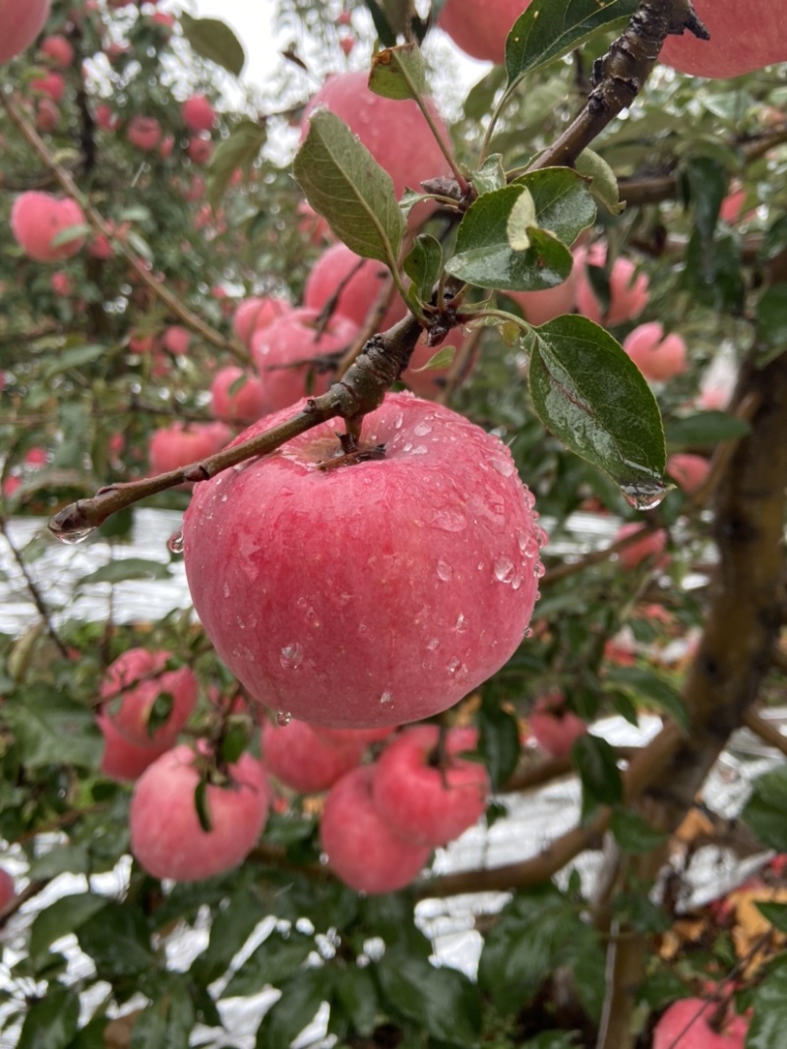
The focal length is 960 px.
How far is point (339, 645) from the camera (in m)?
0.242
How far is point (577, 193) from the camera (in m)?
0.219
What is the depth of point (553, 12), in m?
0.243
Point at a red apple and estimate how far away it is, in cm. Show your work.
Pixel: (365, 566)
Edge pixels: (199, 611), (535, 522)
Span in pixels = √((535 - 199)² + (611 - 522)²) = 348 px
Actual span ≈ 8.9 cm
Distance = focal length × actual span / span in pixels = 960 × 8.9 / 348 = 24.6 cm
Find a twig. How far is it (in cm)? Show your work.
Pixel: (267, 441)
Edge pixels: (59, 536), (418, 334)
Span in pixels = √((418 - 59)² + (536 - 334)²) = 412 px
Actual span ≈ 9.5 cm
Distance = focal length × actual span / span in pixels = 960 × 9.5 / 412 = 22.1 cm
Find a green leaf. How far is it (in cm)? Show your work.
Pixel: (598, 405)
Edge pixels: (546, 325), (659, 497)
Span in pixels = √((659 - 546)² + (497 - 325)²) = 206 px
Actual span ≈ 4.6 cm
Distance = focal length × actual span / span in pixels = 960 × 4.6 / 206 = 21.4 cm
